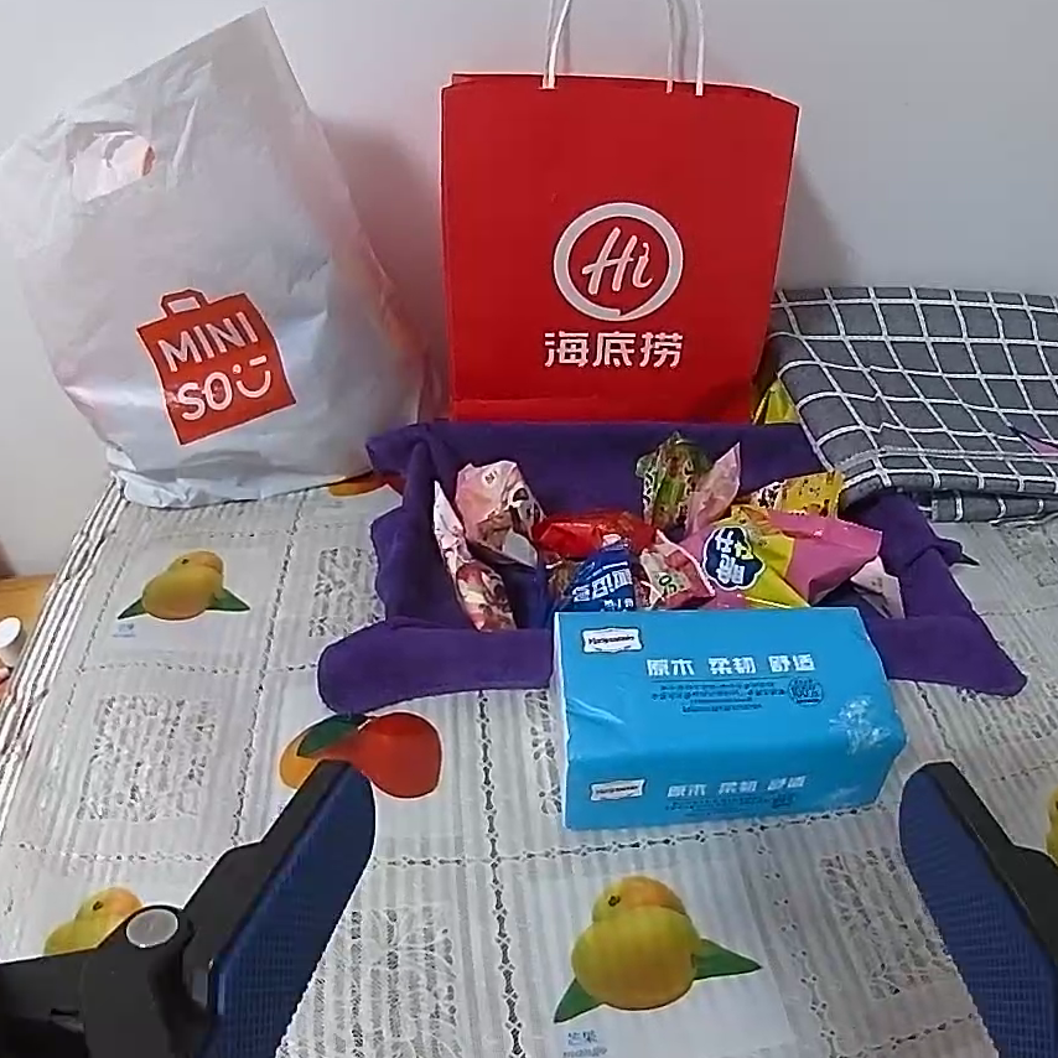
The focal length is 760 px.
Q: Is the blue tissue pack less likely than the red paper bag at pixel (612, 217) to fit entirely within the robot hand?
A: no
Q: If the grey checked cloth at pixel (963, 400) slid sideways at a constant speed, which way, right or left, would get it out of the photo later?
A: left
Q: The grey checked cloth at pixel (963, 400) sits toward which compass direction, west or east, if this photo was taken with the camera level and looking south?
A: west
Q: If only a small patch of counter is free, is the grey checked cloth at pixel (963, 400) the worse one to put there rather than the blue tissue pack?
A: yes
